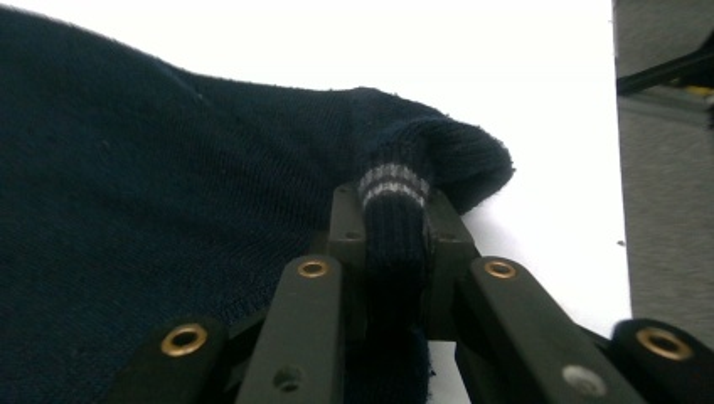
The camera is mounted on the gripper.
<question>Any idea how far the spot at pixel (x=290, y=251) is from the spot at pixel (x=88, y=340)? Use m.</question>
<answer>0.063 m</answer>
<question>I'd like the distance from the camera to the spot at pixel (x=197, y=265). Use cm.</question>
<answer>12.3 cm</answer>
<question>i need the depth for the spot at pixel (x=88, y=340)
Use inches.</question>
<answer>4.1 in</answer>
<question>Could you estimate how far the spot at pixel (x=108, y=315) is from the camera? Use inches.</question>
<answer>4.4 in</answer>
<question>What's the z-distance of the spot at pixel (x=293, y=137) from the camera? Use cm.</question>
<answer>15.9 cm</answer>
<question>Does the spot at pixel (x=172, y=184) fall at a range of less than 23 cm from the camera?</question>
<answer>yes</answer>
